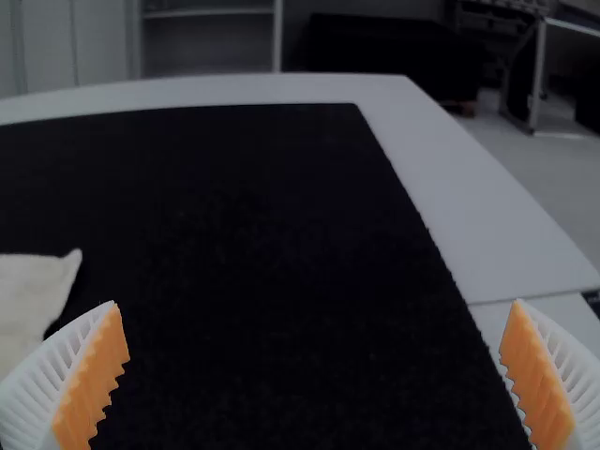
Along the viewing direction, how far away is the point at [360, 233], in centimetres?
Estimated at 50.6 cm.
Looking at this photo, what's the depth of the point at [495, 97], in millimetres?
It's about 3678 mm away.
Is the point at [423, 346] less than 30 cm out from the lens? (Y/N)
N
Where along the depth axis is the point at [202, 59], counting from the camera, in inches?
149.4 in or so.
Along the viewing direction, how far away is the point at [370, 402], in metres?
Around 0.328 m.
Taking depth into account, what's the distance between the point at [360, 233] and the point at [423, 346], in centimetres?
Close to 16.0 cm.
